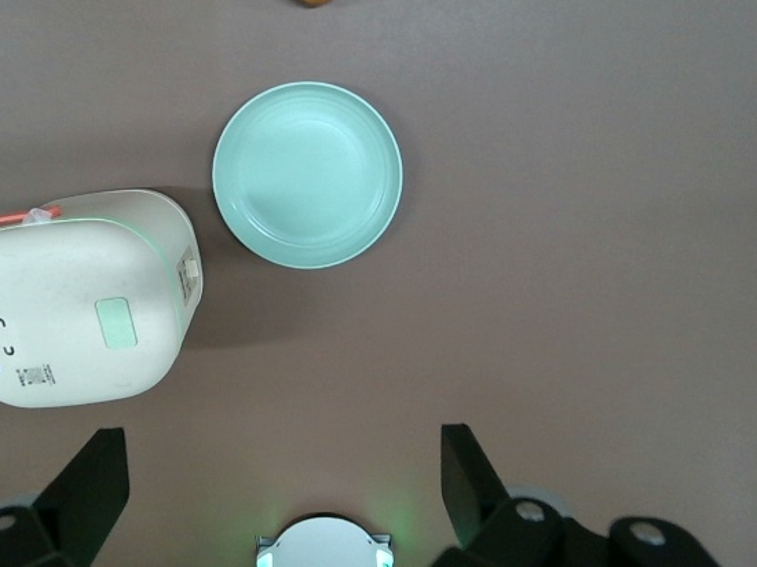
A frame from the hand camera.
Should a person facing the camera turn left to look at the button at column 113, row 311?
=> no
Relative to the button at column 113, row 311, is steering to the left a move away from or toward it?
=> toward
